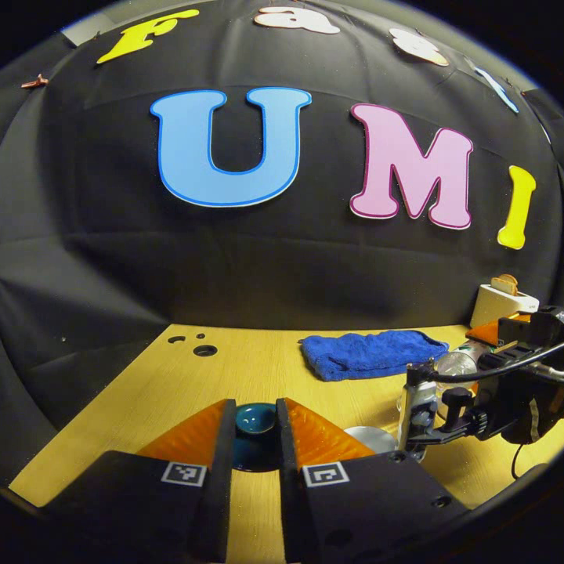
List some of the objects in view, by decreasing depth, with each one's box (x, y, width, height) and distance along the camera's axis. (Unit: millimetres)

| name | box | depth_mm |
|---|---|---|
| blue towel | [302, 331, 147, 50] | 467 |
| blue letter U | [150, 87, 161, 120] | 433 |
| pink letter M | [350, 103, 123, 127] | 398 |
| white plate | [345, 426, 52, 28] | 234 |

